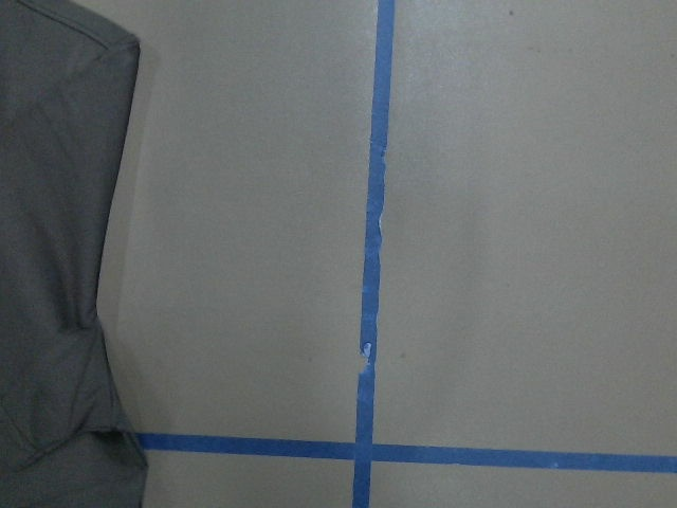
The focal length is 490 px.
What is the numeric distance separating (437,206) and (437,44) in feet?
0.322

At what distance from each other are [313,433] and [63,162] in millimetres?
218

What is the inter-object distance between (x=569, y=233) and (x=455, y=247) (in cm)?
6.8

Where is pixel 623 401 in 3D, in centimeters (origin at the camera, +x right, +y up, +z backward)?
(16.7, -8.8, -28.7)

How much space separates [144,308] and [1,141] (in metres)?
0.134

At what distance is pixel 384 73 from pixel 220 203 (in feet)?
0.412

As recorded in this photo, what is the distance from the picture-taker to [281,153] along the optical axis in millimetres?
293

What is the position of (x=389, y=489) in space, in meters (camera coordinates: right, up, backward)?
(0.029, -0.138, -0.285)

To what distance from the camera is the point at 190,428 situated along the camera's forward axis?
11.28 inches

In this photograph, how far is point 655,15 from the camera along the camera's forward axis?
0.295 m

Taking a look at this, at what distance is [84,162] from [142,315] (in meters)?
0.097

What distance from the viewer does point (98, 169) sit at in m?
0.289

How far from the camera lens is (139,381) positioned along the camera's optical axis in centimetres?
28.8

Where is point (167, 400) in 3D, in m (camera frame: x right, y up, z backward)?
(-0.101, -0.087, -0.287)

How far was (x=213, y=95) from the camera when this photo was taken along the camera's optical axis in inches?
11.60

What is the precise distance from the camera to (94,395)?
0.271m

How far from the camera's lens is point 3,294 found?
29.0cm

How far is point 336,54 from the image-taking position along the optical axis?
0.968 ft
